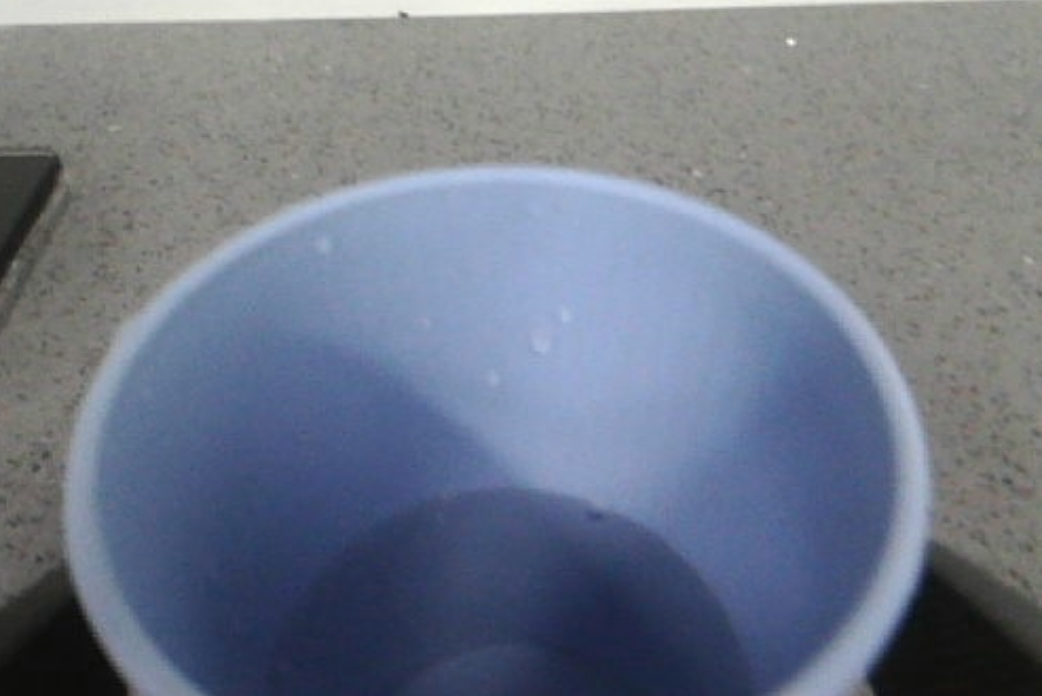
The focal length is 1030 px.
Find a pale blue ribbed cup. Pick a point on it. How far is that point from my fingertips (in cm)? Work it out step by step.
Where the fingertips would meet: at (508, 625), depth ~ 11.7 cm
Pale blue ribbed cup: at (571, 682), depth ~ 16.7 cm
Ahead = object depth - fingertip depth = 16.7 - 11.7 = 5.0 cm
Right of the fingertips ~ 1.0 cm
Down from the fingertips ~ 2.2 cm
Distance = sqrt(ahead**2 + right**2 + down**2) = sqrt(5.0**2 + 1.0**2 + 2.2**2) = 5.6 cm
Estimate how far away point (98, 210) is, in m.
0.32
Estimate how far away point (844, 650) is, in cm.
8.5
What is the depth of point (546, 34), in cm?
39.3
